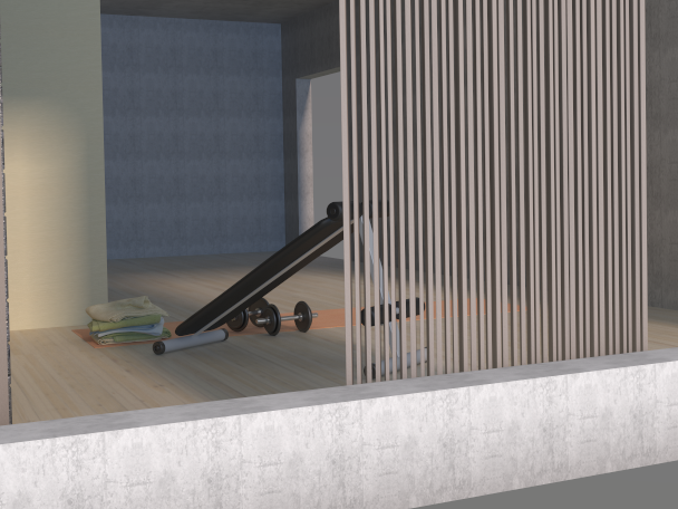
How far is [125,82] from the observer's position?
11238 mm

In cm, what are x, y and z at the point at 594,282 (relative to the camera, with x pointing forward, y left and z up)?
(317, -82, -9)

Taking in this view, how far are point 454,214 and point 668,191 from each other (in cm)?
360

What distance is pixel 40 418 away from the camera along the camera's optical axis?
11.9 feet

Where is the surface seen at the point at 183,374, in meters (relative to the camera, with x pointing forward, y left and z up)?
(4.39, 0.68, -0.53)

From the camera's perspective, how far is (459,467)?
276 centimetres

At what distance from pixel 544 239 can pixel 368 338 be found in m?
0.67

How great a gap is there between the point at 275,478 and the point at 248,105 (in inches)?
380

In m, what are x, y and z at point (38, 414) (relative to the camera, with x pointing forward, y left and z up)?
(3.69, 1.10, -0.59)

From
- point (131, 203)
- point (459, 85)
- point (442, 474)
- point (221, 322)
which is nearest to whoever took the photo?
point (442, 474)

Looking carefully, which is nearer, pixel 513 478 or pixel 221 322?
pixel 513 478

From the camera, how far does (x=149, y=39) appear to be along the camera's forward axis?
37.2 feet

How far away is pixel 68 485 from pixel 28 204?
381 cm

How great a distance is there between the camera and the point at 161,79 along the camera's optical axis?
1141 centimetres

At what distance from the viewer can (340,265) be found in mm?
9905

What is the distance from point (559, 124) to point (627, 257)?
1.64 ft

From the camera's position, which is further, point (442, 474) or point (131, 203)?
point (131, 203)

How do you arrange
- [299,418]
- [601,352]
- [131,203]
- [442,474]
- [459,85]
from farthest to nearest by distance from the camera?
[131,203] > [601,352] > [459,85] > [442,474] > [299,418]

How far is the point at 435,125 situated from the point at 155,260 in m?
8.40

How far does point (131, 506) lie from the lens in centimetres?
238

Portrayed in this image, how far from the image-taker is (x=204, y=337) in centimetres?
513

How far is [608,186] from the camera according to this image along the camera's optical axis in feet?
10.4

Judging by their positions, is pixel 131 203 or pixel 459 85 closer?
pixel 459 85
